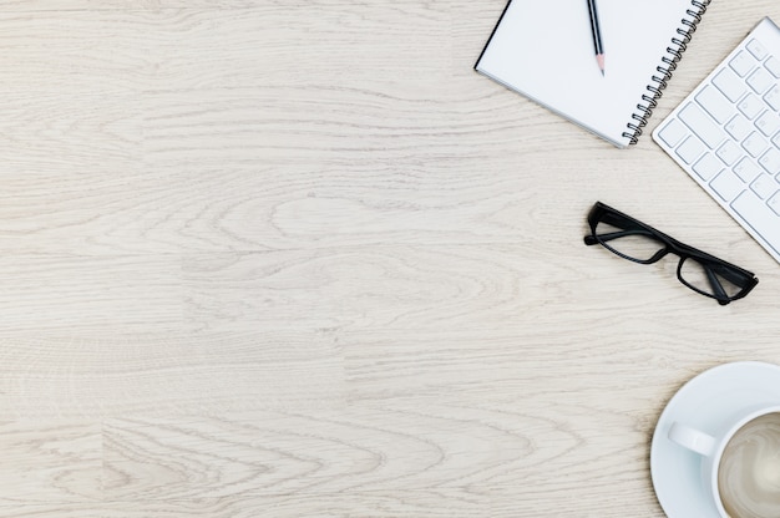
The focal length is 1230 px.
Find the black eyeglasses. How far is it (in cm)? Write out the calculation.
Position in the image: (662, 245)
Opposite edges: (588, 218), (749, 291)
Size in pixels = √((749 − 588)² + (291 − 218)²) = 177 px
Actual size ≈ 13.5 cm
Distance = focal length × actual size / size in pixels = 1230 × 13.5 / 177 = 93.8 cm
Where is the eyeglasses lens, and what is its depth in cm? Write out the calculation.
Position in the image: (628, 242)
Opposite edges: (596, 230), (662, 249)
Size in pixels = √((662 − 596)² + (249 − 230)²) = 69 px
Actual size ≈ 5.3 cm
Distance = focal length × actual size / size in pixels = 1230 × 5.3 / 69 = 94.5 cm
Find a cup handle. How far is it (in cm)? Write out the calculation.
Position in the image: (692, 438)
Opposite edges: (669, 428), (714, 448)
Size in pixels = √((714 − 669)² + (448 − 428)²) = 49 px
Actual size ≈ 3.5 cm
Distance = focal length × actual size / size in pixels = 1230 × 3.5 / 49 = 87.9 cm
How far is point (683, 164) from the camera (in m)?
0.937
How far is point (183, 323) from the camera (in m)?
0.933
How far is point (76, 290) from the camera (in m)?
0.930
